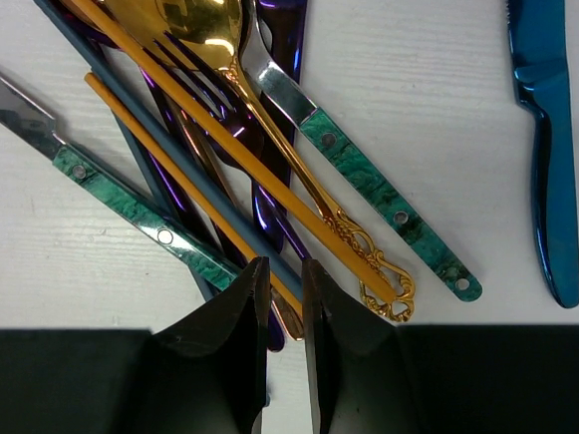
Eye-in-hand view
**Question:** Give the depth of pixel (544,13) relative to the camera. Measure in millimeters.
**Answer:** 142 mm.

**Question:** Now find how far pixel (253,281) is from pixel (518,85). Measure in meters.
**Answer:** 0.128 m.

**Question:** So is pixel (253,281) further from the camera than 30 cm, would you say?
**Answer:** No.

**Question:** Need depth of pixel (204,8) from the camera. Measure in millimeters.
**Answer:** 133 mm.

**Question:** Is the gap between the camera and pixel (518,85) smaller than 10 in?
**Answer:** Yes.

